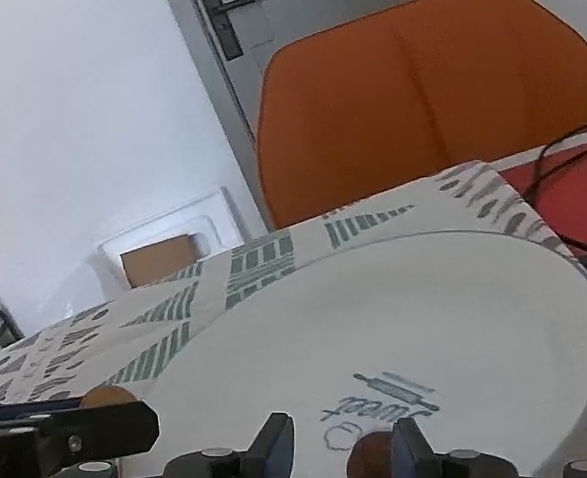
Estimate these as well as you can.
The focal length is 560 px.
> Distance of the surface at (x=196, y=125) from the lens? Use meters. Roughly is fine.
1.67
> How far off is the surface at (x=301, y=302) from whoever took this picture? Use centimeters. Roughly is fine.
30
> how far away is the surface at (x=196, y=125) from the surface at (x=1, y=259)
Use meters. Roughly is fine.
0.85
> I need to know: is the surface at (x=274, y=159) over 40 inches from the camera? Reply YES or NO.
NO.
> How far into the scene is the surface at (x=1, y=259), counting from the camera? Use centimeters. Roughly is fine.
180
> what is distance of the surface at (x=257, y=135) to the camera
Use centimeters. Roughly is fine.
70
